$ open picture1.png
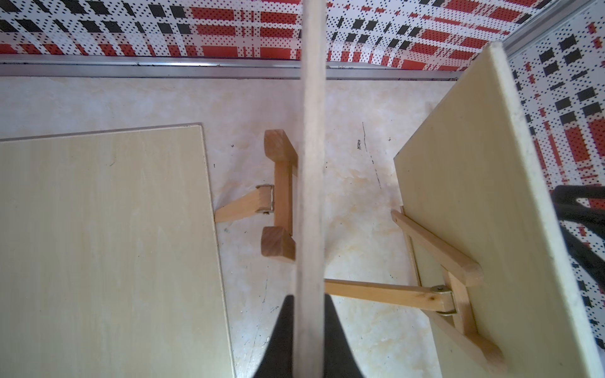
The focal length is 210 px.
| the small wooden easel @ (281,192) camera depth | 18 cm. |
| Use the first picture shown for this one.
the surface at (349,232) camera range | 43 cm. |
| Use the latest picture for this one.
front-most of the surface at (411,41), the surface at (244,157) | The surface at (244,157). |
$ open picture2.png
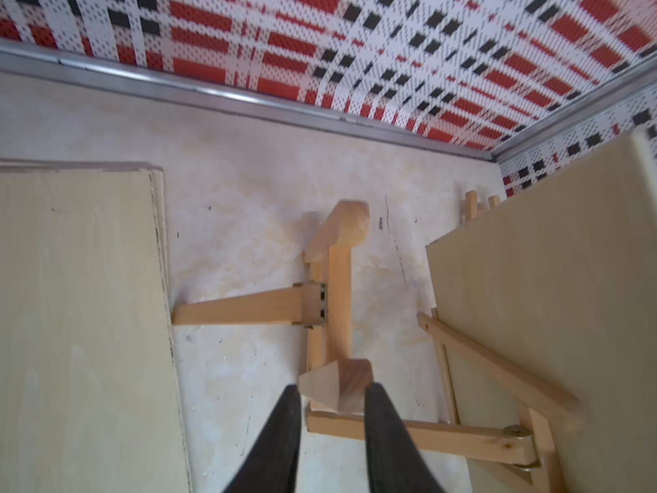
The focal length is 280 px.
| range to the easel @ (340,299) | 15 cm. |
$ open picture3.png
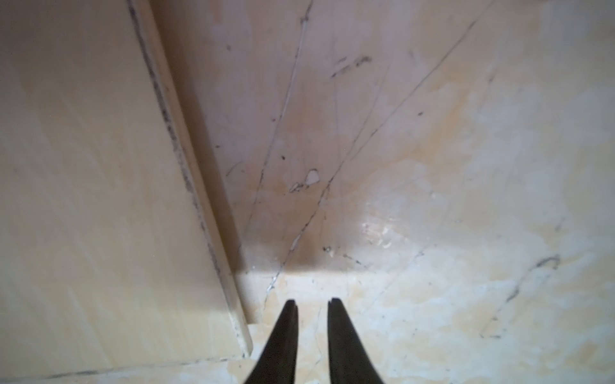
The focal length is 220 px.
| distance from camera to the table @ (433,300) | 12 cm. |
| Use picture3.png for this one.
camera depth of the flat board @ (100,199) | 9 cm. |
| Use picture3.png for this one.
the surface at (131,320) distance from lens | 12 cm. |
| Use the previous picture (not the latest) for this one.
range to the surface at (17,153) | 28 cm. |
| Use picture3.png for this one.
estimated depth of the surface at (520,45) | 8 cm. |
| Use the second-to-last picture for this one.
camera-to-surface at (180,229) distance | 33 cm. |
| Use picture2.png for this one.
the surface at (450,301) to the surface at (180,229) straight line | 34 cm. |
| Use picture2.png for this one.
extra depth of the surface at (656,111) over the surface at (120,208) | 16 cm. |
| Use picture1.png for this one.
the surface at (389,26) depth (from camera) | 46 cm. |
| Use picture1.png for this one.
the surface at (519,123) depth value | 13 cm. |
